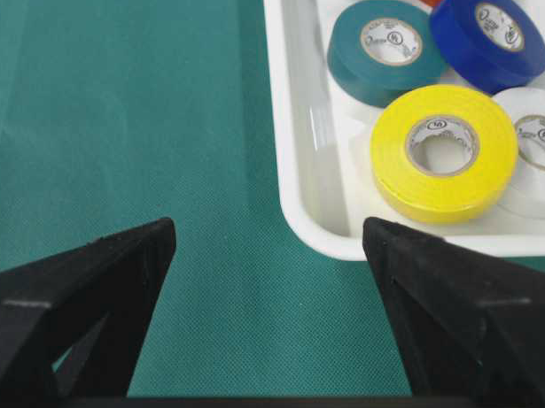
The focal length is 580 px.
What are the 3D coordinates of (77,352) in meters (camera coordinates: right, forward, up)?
(-0.041, 0.121, -0.032)

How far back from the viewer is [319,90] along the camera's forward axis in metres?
0.346

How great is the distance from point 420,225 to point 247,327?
0.106 metres

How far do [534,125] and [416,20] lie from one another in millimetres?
92

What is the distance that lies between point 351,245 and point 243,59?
15.2 centimetres

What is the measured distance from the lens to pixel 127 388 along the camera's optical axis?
0.405 ft

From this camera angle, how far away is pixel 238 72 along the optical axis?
0.350 metres

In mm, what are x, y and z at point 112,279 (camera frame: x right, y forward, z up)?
(-31, 111, -15)

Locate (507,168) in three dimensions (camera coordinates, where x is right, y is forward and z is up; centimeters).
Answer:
(11.7, 29.0, 1.8)

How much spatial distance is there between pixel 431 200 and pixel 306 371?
10.3 centimetres

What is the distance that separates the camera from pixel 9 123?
329 millimetres

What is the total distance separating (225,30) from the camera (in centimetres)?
36.5

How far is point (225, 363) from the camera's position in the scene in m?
0.271

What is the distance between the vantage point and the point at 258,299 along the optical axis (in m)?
0.286

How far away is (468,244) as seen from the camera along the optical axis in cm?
26.6

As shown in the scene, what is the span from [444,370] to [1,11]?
362 mm

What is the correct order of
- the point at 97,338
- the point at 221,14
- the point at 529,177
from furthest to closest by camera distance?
the point at 221,14 → the point at 529,177 → the point at 97,338

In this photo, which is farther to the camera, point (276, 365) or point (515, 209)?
point (515, 209)

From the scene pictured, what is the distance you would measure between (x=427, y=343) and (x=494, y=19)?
0.280 metres

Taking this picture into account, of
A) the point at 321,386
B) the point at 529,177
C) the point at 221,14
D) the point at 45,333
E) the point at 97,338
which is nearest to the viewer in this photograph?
the point at 45,333

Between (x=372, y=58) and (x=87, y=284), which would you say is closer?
(x=87, y=284)

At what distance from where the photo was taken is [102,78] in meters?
0.346

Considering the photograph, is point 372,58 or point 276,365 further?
point 372,58
